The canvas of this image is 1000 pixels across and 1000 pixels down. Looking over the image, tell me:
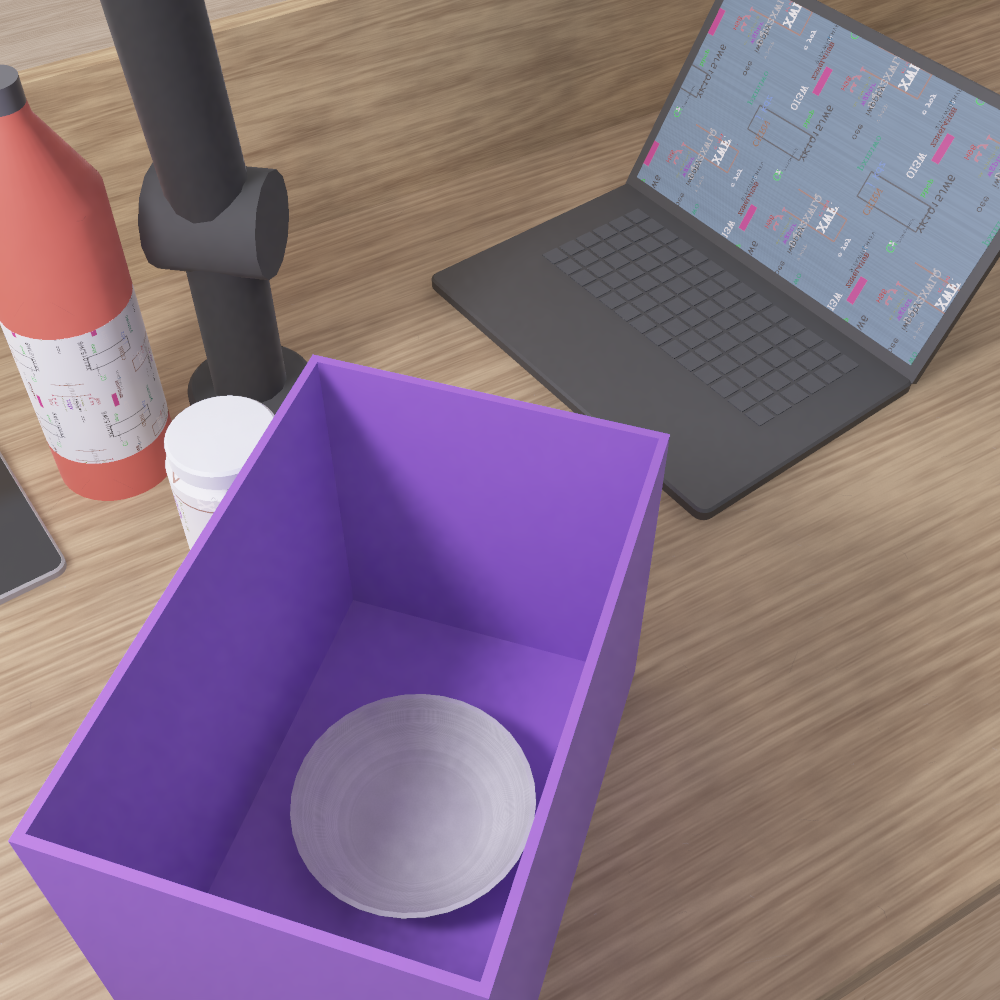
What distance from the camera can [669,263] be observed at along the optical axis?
41.65 inches

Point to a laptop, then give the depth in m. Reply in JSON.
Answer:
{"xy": [759, 249], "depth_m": 1.047}

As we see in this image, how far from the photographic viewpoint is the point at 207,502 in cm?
72.1

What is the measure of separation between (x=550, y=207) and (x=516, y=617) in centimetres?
49.0

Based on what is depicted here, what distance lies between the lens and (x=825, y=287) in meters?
1.007

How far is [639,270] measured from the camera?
105.2 centimetres

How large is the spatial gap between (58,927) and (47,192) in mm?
421

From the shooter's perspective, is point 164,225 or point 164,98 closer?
point 164,98

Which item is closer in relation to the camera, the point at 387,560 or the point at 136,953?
the point at 136,953

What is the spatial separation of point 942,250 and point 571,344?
29.3cm

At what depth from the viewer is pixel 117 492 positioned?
89.0 cm

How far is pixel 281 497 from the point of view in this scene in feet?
2.183

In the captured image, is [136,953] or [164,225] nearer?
[136,953]

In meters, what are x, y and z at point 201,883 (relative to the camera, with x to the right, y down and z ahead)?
(-0.166, 0.214, 0.684)

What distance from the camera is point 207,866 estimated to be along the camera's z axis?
0.687 m

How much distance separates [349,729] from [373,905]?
111mm

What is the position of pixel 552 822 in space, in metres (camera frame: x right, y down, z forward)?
(0.022, 0.136, 0.517)

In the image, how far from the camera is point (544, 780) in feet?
2.439
